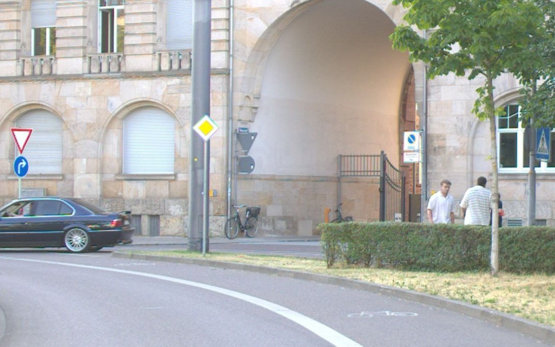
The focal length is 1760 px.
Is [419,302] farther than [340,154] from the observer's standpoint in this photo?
No

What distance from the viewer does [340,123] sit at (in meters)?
62.7

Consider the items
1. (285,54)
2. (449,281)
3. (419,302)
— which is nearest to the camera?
(419,302)

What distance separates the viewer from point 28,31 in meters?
63.0

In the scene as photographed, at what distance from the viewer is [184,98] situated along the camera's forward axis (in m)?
59.3

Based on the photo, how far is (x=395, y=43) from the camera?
63030 mm

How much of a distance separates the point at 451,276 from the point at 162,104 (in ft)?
104

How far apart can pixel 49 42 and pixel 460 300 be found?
126 ft

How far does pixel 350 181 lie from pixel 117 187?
28.0 feet

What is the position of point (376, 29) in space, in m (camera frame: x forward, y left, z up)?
(61.07, -3.44, 4.96)

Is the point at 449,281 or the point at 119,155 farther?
the point at 119,155

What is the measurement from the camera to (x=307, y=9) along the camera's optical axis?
57435 millimetres

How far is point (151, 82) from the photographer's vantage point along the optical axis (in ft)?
197

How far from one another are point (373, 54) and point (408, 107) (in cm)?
463

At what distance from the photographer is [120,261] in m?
43.5

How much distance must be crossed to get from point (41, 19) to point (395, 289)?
1397 inches

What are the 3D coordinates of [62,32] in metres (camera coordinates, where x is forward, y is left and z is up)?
(62.87, 7.63, 5.01)

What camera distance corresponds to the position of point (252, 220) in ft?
190

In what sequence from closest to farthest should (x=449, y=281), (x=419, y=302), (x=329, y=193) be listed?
(x=419, y=302) → (x=449, y=281) → (x=329, y=193)

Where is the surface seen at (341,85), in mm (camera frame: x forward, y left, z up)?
(62431, -2269, 3120)

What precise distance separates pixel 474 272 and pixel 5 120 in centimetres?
3720

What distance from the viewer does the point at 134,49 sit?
68.2m
